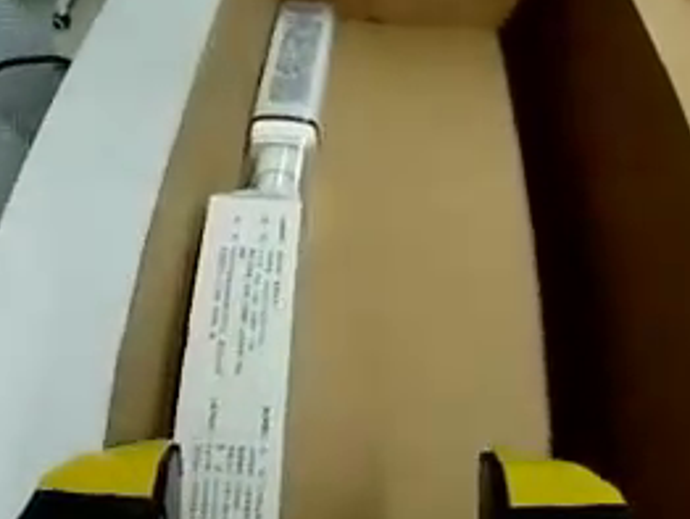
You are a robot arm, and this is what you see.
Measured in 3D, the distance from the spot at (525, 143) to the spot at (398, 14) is 10.0 centimetres.
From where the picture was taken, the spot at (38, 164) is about 24.4 centimetres away.
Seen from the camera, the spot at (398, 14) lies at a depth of 27.9 centimetres.
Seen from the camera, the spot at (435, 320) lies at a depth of 21.2 centimetres.
